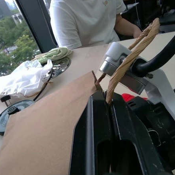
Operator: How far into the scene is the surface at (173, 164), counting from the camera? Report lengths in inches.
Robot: 4.9 in
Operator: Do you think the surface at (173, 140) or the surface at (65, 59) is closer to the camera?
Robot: the surface at (173, 140)
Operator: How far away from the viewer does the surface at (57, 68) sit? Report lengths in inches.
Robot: 24.8 in
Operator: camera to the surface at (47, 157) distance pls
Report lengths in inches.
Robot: 5.4 in
